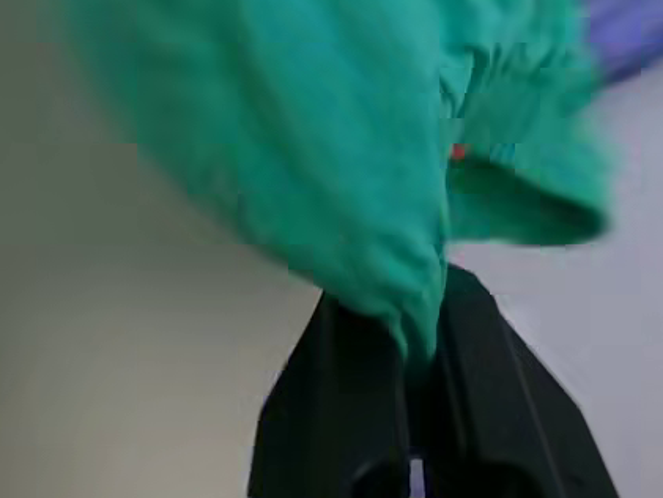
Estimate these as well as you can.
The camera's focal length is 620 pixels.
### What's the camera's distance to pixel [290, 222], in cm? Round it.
7 centimetres

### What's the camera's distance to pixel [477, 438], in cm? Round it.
6 centimetres

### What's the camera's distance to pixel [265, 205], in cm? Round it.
7 centimetres

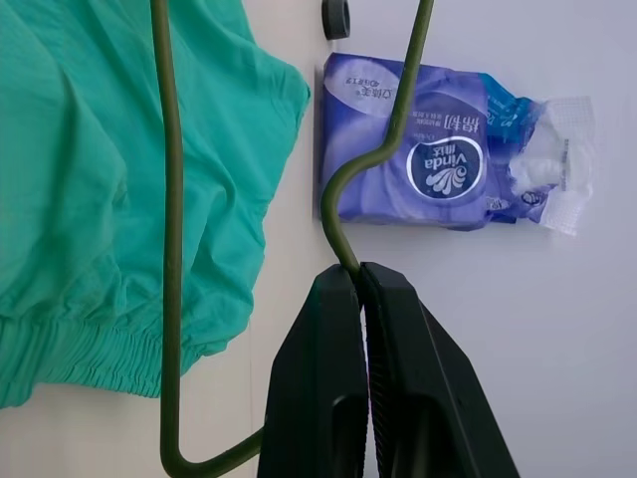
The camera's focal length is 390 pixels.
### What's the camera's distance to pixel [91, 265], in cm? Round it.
14 centimetres

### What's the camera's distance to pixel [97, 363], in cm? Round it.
17 centimetres

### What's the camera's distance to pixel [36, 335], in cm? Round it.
14 centimetres

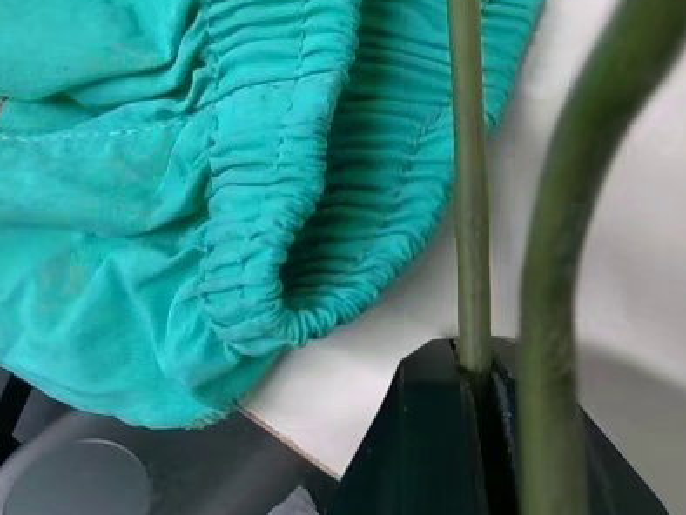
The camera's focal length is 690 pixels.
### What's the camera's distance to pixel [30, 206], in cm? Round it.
13 centimetres

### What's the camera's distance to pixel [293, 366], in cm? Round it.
12 centimetres

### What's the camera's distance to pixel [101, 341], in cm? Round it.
13 centimetres

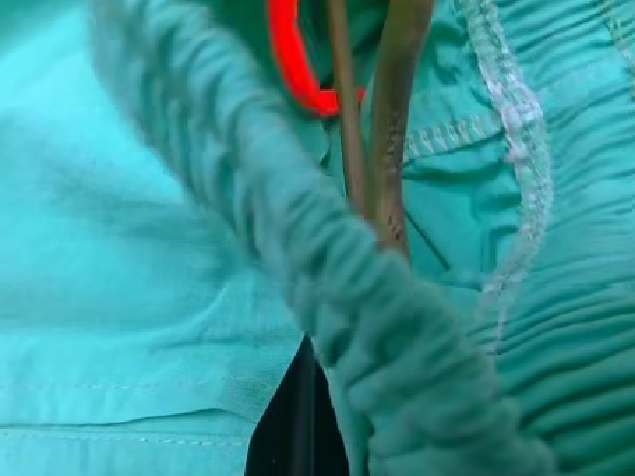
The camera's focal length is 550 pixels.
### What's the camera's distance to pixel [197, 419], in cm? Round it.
10 centimetres

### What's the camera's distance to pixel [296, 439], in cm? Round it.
6 centimetres

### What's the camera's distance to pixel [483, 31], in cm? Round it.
12 centimetres

